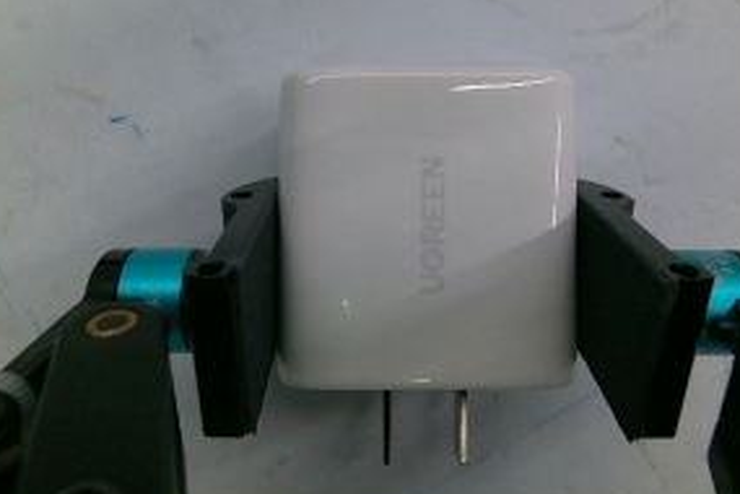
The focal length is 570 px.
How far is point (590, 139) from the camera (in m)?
0.113
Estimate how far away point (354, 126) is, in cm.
7.5
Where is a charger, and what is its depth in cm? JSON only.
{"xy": [427, 154], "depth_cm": 7.4}
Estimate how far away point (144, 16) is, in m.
0.110
